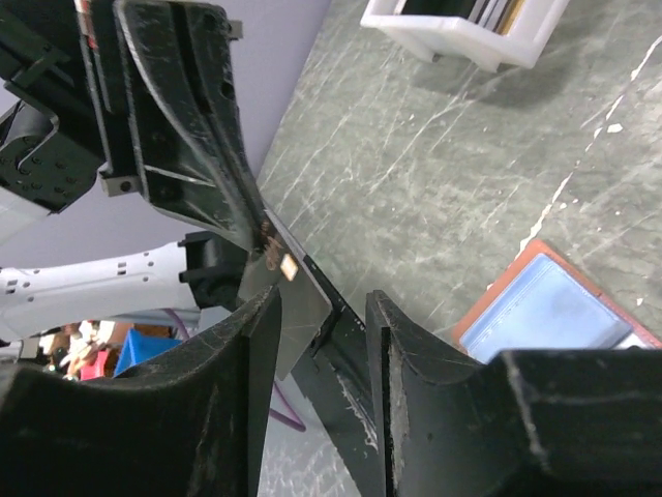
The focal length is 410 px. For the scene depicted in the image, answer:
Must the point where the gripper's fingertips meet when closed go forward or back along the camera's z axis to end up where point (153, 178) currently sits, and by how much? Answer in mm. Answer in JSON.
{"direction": "forward", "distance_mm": 64}

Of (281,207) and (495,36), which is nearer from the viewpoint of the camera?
(495,36)

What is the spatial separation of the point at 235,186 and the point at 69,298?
12.61 inches

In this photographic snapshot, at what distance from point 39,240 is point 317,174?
18.89 inches

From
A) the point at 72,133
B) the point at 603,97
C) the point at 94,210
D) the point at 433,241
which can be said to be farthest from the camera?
the point at 94,210

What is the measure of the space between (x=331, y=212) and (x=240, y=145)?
0.328 meters

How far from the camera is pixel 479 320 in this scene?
314mm

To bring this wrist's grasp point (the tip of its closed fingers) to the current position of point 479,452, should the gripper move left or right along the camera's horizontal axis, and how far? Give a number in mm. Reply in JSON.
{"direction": "right", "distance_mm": 18}

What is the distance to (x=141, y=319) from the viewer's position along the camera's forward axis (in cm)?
88.5

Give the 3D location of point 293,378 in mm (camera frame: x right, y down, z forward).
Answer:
(-57, 167, 510)

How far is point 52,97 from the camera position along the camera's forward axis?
0.245m

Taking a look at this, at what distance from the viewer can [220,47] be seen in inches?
7.95

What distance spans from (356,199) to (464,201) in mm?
156

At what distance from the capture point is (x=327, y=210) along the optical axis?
0.533 m

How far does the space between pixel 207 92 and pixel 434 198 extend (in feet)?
0.824

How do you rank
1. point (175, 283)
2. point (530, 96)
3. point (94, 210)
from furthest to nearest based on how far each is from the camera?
point (94, 210), point (175, 283), point (530, 96)

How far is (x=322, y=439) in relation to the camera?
44.4 centimetres

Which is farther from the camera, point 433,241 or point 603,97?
point 433,241

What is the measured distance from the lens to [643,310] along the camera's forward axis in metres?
0.242

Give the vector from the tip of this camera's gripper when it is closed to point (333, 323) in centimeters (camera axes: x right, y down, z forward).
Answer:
(-0.3, 7.4, 32.4)

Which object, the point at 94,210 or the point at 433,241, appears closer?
the point at 433,241

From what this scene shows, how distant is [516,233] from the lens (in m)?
0.316

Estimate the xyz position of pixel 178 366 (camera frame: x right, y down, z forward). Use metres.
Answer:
(-0.031, 0.023, 0.078)

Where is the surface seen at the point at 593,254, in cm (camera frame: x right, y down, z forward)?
(17.0, 0.6, 27.0)

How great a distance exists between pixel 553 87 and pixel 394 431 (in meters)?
0.328

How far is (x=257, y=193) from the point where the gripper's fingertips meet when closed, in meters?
0.070

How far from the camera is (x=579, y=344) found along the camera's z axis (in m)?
0.256
